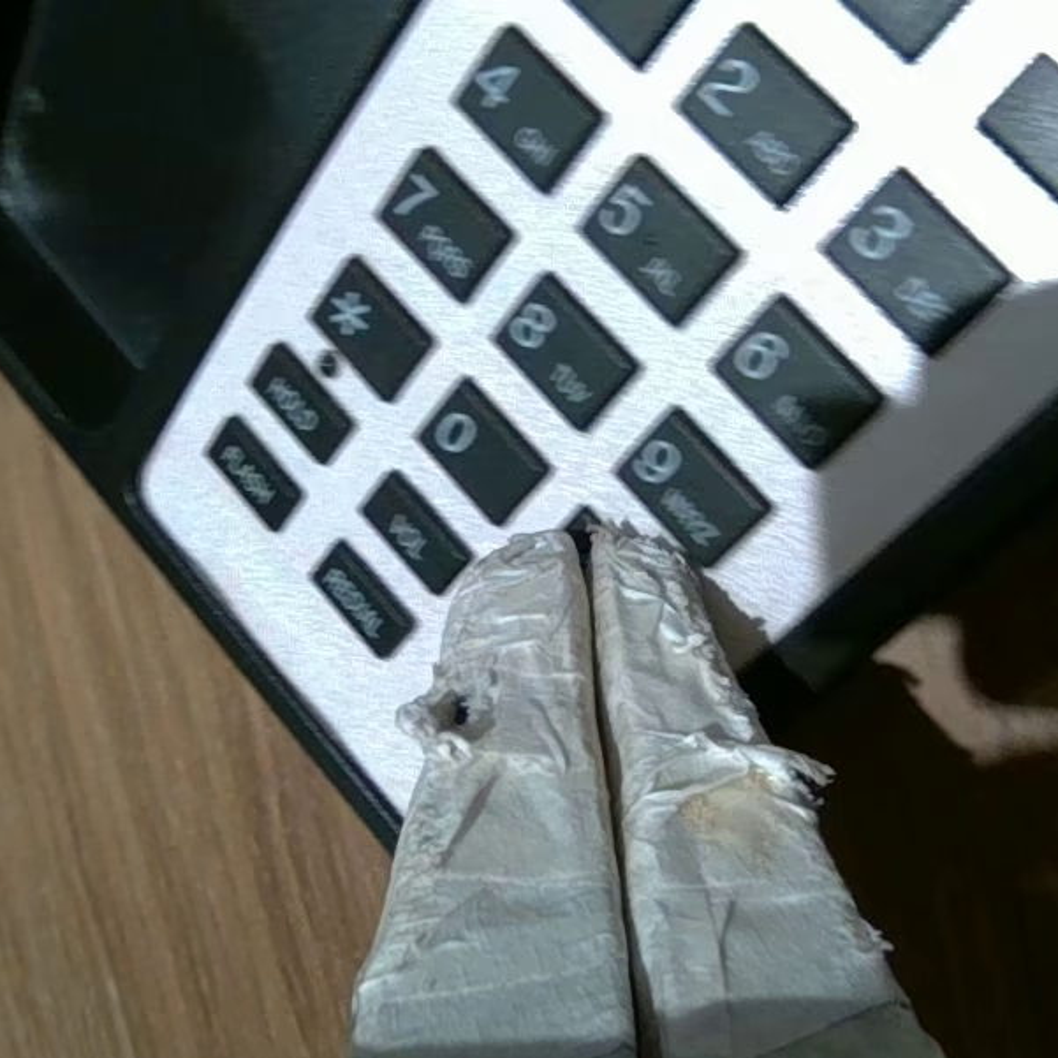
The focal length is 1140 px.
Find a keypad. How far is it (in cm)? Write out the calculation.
Location: (583, 351)
Opposite edges: (519, 304), (610, 400)
Span in pixels = √((610 - 519)² + (400 - 304)²) = 132 px
True span ≈ 1.3 cm
Distance = focal length × true span / span in pixels = 1140 × 1.3 / 132 = 11.2 cm
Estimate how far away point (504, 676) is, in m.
0.097
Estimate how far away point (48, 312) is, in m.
0.160
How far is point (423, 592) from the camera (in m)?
0.132
